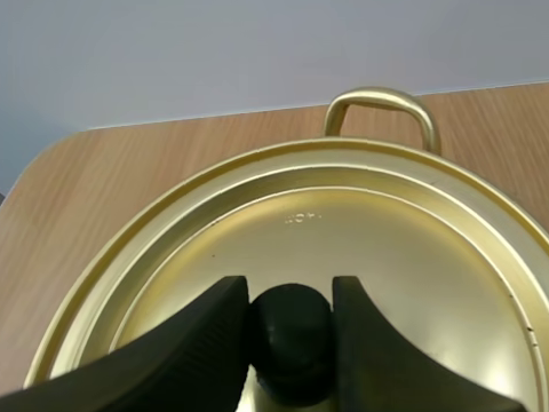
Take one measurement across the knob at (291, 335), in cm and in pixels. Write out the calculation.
Actual size ≈ 3.0 cm
Edges: (291, 284), (291, 406)
Size in the image = 406 - 284 = 122 px
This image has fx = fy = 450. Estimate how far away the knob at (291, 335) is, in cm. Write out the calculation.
Distance = focal length · actual size / size in the image = 450 · 3.0 / 122 = 11.1 cm
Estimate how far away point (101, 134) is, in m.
0.357
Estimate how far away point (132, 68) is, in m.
0.309
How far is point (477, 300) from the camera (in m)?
0.143
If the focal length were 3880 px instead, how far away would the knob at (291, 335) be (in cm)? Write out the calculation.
Distance = focal length · actual size / size in the image = 3880 · 3.0 / 122 = 95.4 cm
